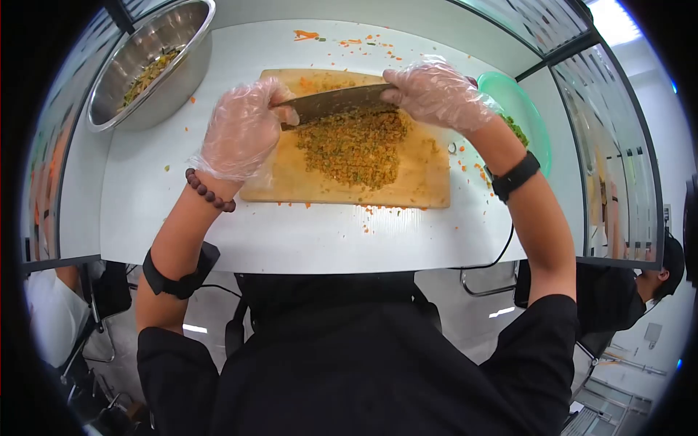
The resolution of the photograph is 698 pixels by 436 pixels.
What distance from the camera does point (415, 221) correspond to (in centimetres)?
34.0

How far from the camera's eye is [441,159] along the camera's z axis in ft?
1.081

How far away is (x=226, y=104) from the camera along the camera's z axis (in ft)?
0.503

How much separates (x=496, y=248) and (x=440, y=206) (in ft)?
0.564

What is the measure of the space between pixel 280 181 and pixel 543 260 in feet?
1.192

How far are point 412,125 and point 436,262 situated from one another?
225 millimetres

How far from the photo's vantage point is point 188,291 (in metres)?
0.208

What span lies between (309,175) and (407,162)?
5.69 inches

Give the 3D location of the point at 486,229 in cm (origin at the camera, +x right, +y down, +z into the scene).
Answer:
(23.5, -0.2, 37.3)

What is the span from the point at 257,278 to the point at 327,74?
0.411 m

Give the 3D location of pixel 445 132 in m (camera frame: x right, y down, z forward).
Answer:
(0.143, -0.167, 0.334)

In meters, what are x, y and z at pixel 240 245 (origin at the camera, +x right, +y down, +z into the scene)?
(-0.171, 0.021, 0.285)

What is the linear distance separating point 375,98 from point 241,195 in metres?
0.224

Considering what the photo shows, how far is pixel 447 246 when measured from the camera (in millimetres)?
355

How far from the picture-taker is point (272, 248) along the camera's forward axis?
0.968 feet

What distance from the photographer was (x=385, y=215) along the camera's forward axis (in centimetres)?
32.9

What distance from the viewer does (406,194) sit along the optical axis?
0.318 meters

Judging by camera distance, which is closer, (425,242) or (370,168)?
(370,168)

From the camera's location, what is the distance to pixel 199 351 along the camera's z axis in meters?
0.197
